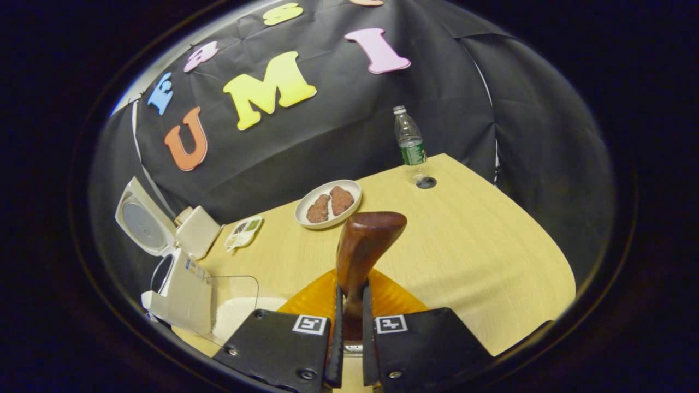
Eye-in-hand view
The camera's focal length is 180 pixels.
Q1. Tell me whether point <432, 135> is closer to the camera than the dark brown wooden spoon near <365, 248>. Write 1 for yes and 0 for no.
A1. 0

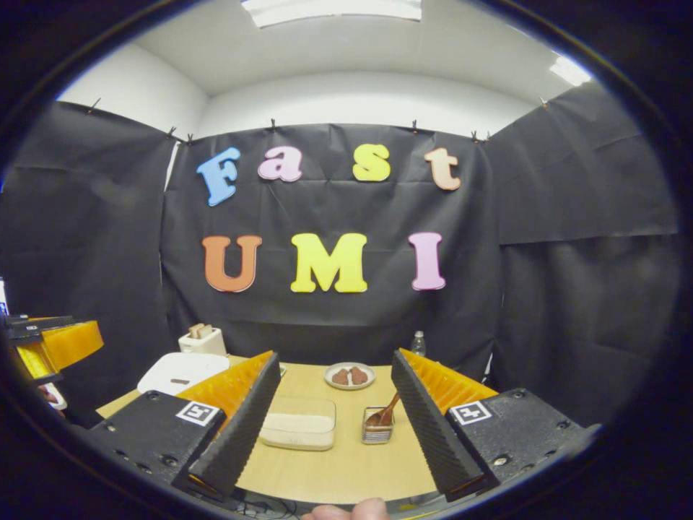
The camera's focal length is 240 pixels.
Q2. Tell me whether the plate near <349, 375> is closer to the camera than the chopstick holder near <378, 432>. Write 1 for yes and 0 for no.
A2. 0

